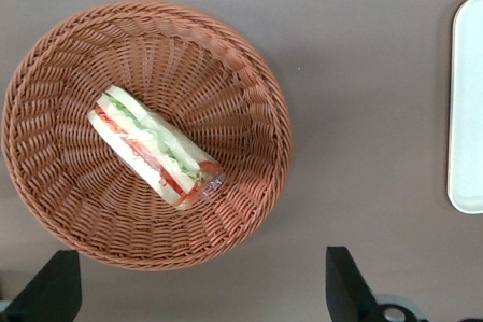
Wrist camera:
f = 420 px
Along the approach direction, how far is the sandwich @ (154, 147) past the fingertips?
A: 436 mm B: 225 mm C: 1633 mm D: 844 mm
Answer:
B
Left of the end effector or right of it, where's the sandwich @ (154, 147)?
A: right B: left
Answer:
B
From the jaws, how far left or right is the basket @ (57, 161)?
A: 183 mm to the left B: 183 mm to the right
Answer:
A
